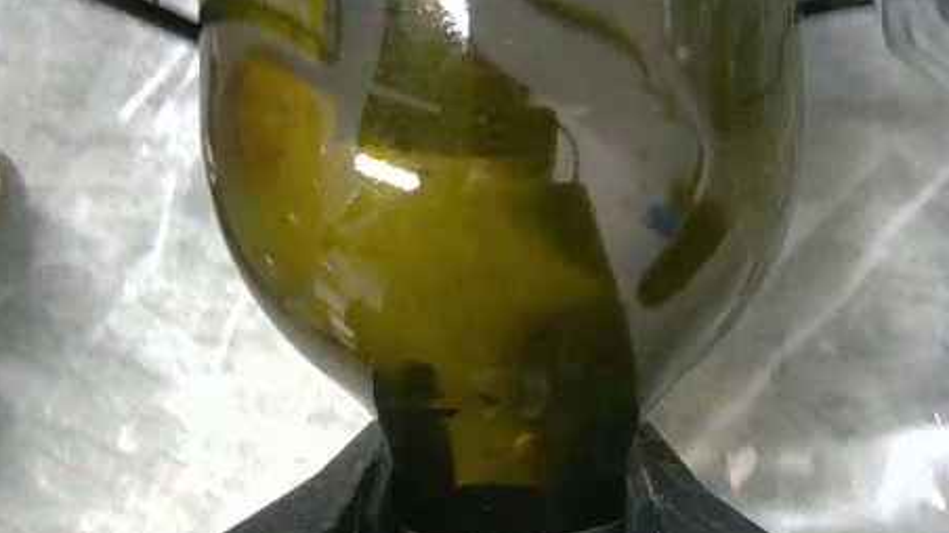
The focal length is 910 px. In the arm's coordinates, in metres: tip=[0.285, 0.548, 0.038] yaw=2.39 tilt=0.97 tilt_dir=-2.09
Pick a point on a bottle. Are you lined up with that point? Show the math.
Bottle: pixel (498, 36)
Going straight down, the gripper lands at: (571, 432)
Gap right in the picture ≈ 0.018 m, after correcting for the viewing angle (in raw pixels, the point is left of the landing spot)
Gap up in the picture ≈ 0.045 m
Picture right, in the arm's axes = (cos(yaw), sin(yaw)) = (cos(2.39), sin(2.39)) = (-0.731, 0.683)
Picture up, in the arm's axes = (-sin(yaw), cos(yaw)) = (-0.683, -0.731)
Move = gap right × picture right + gap up × picture up = 0.018 × (-0.731, 0.683) + 0.045 × (-0.683, -0.731) = (-0.044, -0.021) m
Goal = tip + move = (0.285, 0.548) + (-0.044, -0.021) = (0.241, 0.527) m
Distance to move = √((-0.044)² + (-0.021)²) = 0.049 m
Lined up (within 0.02 m)? 0.049 ≥ 0.02, so no
